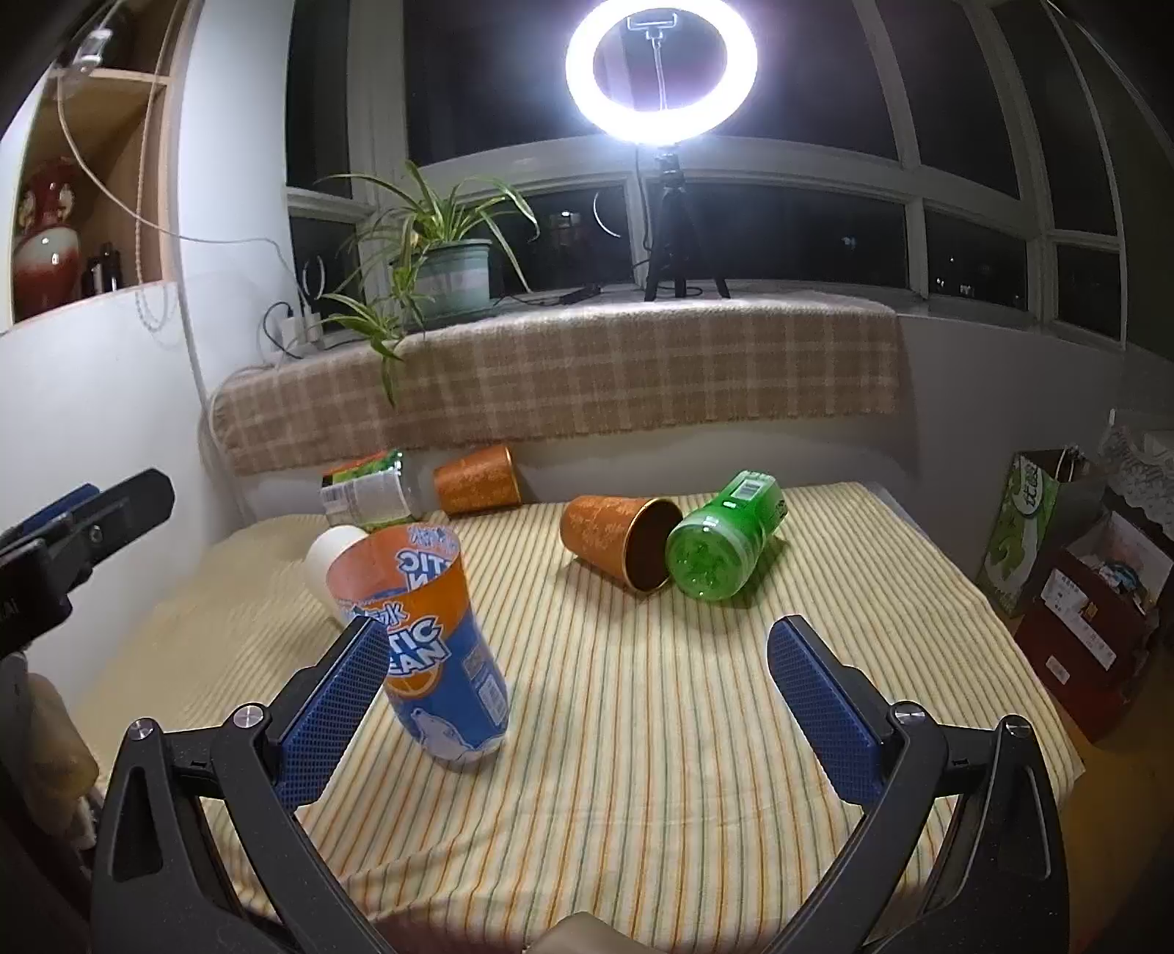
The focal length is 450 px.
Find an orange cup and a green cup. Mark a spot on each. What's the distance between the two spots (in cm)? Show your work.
Orange cup: pixel (621, 540), depth ≈ 31.2 cm
Green cup: pixel (723, 547), depth ≈ 29.2 cm
Offset in the image plane ≈ 6.8 cm
Depth offset = 31.2 − 29.2 = 2.0 cm
Straight-line distance = √(offset in the image plane² + depth offset²) = √(6.8² + 2.0²) = 7.1 cm
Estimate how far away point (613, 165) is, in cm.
95.5
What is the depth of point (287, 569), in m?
0.410
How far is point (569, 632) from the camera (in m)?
0.308
